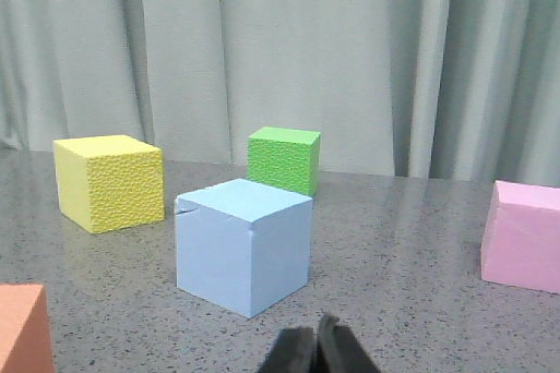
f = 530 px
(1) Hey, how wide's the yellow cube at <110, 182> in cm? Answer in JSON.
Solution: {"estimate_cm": 8.6}
